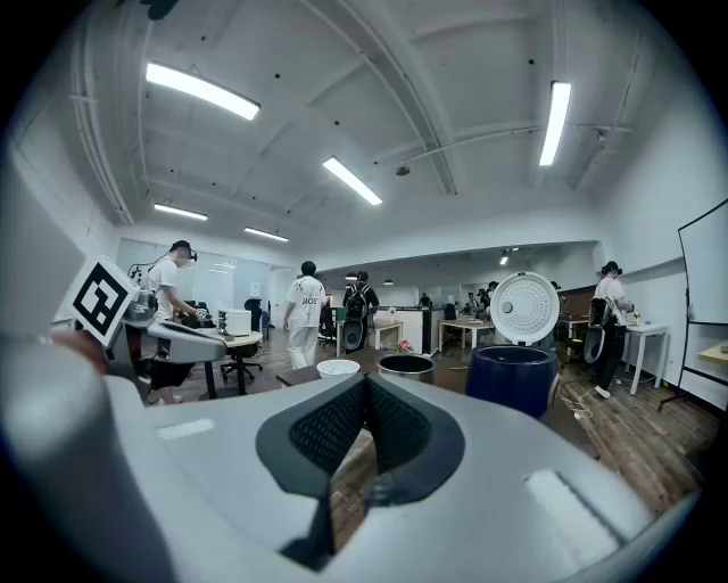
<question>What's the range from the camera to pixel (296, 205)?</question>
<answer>about 165.4 in</answer>
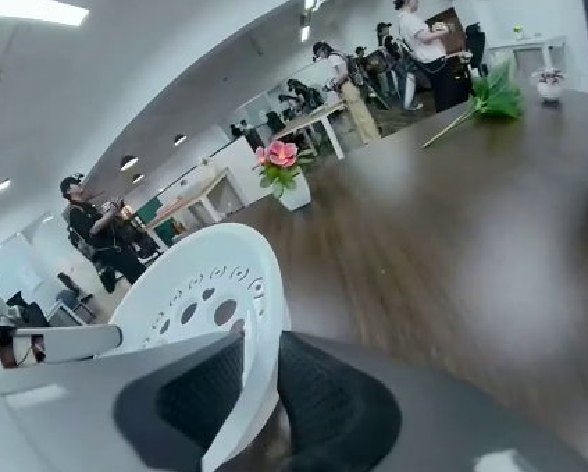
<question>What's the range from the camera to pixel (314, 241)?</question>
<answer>about 13.0 in</answer>
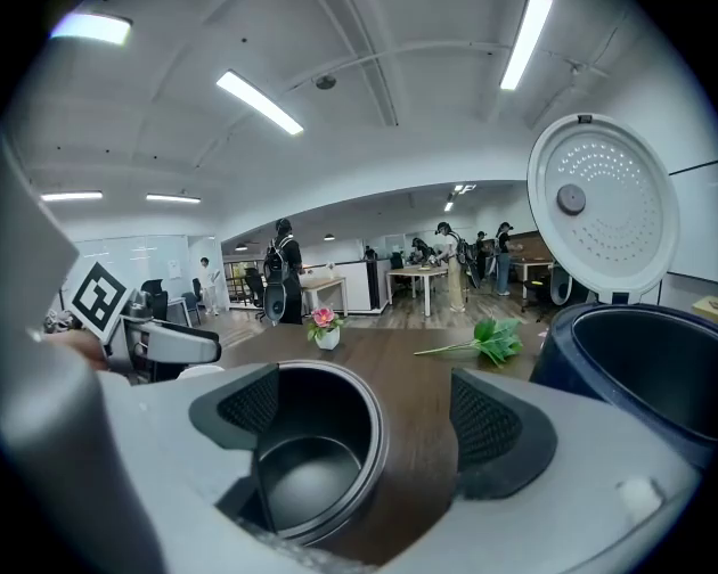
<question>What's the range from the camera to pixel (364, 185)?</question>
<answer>about 105.9 in</answer>
